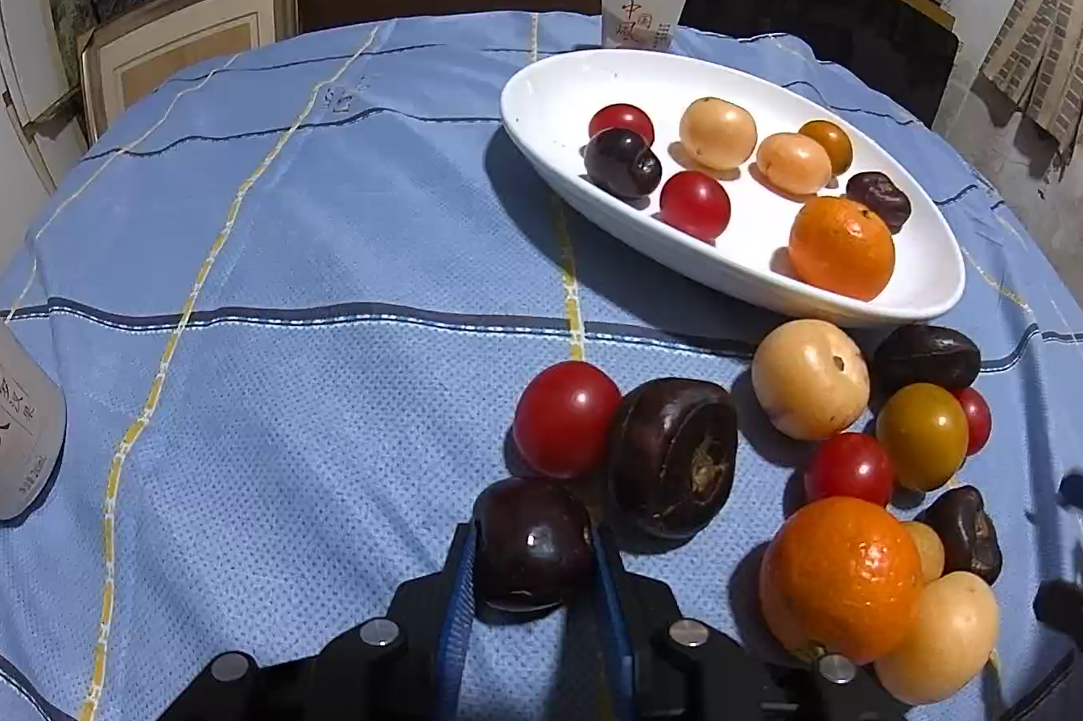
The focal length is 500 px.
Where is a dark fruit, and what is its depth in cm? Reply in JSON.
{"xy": [670, 474], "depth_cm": 11.2}
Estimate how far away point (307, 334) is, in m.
0.16
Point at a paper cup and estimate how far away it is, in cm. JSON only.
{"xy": [639, 6], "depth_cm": 26.8}
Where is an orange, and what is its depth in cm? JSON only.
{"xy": [841, 576], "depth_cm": 9.2}
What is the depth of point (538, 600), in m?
0.11
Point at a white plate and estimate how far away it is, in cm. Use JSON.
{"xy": [554, 96], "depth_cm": 23.3}
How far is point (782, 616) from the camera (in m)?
0.10
